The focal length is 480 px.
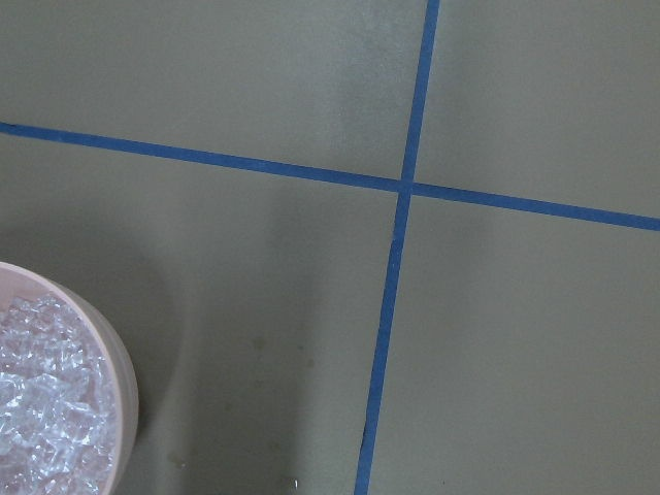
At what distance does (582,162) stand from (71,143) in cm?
41.7

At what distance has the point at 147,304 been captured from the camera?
37.8cm

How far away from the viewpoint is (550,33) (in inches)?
15.55

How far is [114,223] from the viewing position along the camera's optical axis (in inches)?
15.21

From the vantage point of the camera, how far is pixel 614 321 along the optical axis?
1.204 feet

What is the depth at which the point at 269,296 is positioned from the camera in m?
0.376

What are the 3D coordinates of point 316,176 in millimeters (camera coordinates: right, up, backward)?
(-12, 56, -386)

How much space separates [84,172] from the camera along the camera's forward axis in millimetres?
392

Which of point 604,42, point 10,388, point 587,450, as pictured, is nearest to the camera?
point 10,388

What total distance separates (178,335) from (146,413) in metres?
0.063

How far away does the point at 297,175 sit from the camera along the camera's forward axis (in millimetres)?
387

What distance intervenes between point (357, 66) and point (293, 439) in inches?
11.92

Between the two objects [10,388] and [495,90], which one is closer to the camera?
[10,388]

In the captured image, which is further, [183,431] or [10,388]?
[183,431]

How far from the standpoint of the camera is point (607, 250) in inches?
14.69

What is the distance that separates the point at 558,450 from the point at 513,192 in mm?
199

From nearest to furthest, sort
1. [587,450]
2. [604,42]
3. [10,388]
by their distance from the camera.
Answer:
[10,388] → [587,450] → [604,42]

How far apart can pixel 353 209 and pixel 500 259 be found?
12.2cm

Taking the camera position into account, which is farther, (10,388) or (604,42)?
(604,42)

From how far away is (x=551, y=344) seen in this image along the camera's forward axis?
36.6 centimetres

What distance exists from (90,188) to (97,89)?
85 millimetres

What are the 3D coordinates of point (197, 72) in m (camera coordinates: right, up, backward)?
(-0.112, 0.145, -0.399)

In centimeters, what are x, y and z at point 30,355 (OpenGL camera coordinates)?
(-21.2, -7.7, -33.5)
